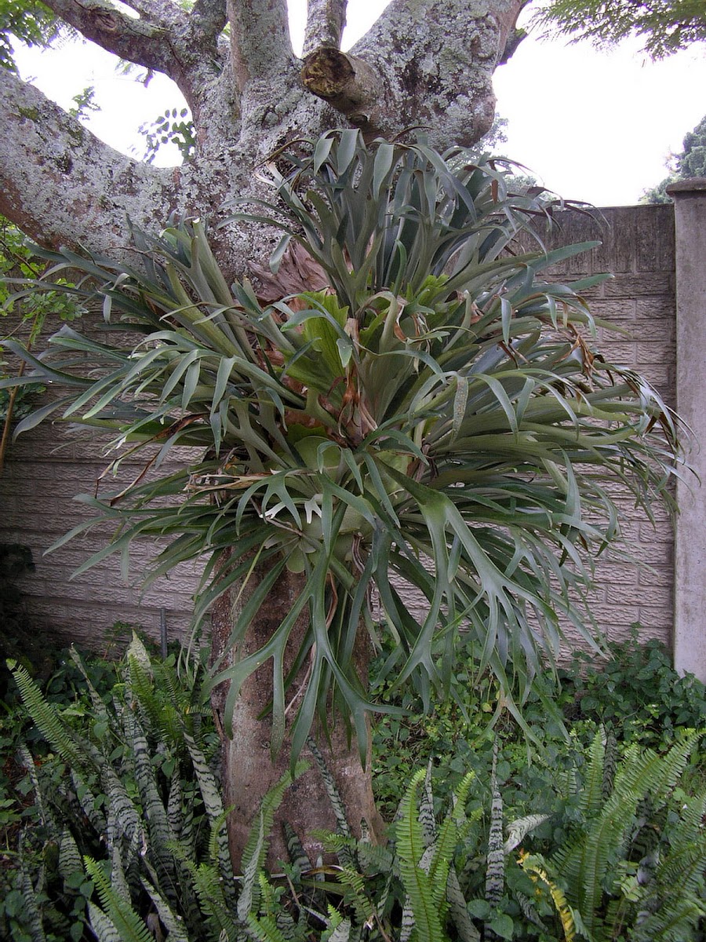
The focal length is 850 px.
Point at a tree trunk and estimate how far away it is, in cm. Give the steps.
Location: (254, 741)
Opposite edges: (254, 571), (314, 863)
Size in the image = sqrt((314 - 254)^2 + (863 - 571)^2) = 298 px
Real size ≈ 72.0 cm
Distance from the camera = focal length * real size / size in the image = 850 * 72.0 / 298 = 205.4 cm
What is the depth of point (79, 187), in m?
2.118
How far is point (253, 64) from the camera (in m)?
2.202
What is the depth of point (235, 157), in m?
2.171
